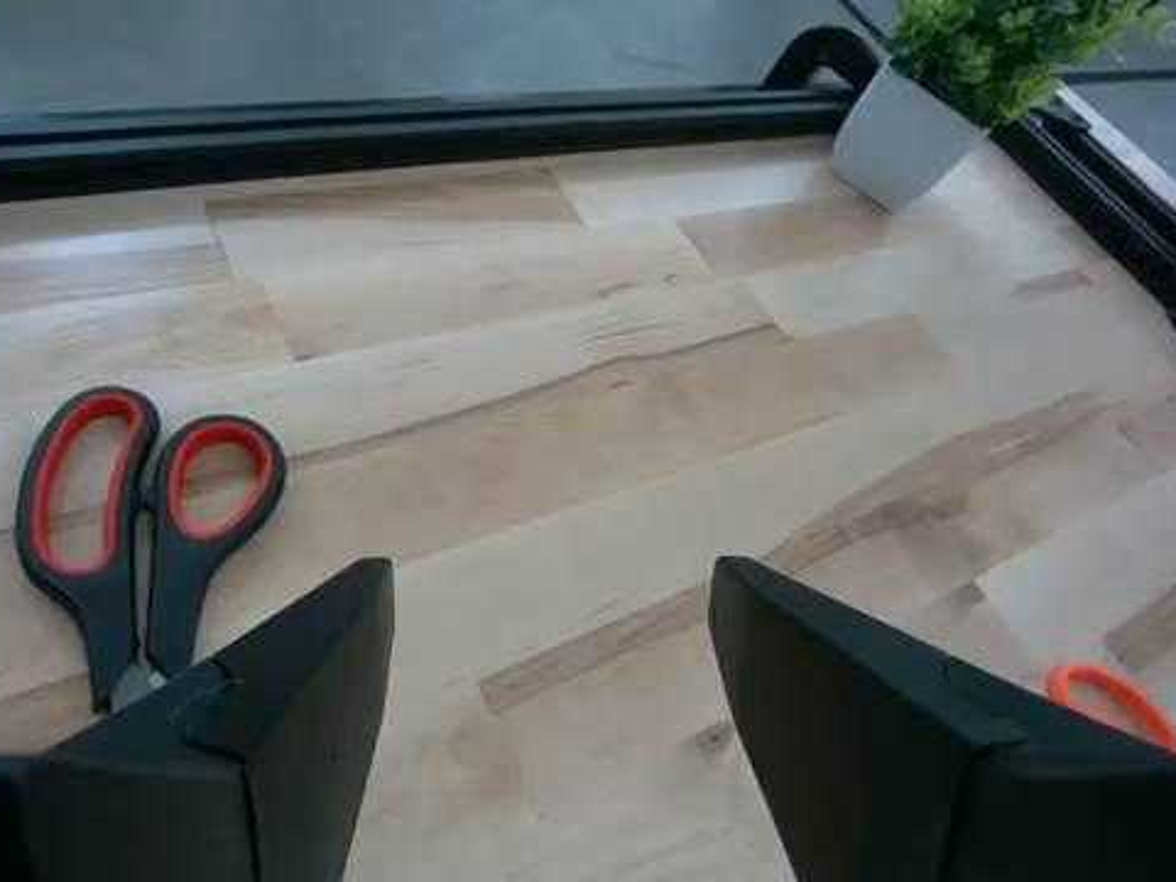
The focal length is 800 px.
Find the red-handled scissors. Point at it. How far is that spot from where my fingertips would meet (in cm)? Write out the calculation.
Where the fingertips would meet: at (560, 587), depth: about 11.0 cm
Red-handled scissors: at (91, 589), depth: about 22.1 cm
Ahead = object depth - fingertip depth = 22.1 - 11.0 = 11.1 cm
Right of the fingertips: about -12.0 cm
Down from the fingertips: about 2.0 cm
Distance = sqrt(ahead^2 + right^2 + down^2) = sqrt(11.1^2 + (-12.0)^2 + 2.0^2) = 16.5 cm
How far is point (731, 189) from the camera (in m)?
0.446
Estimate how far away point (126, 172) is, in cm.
31.2
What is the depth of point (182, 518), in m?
0.239
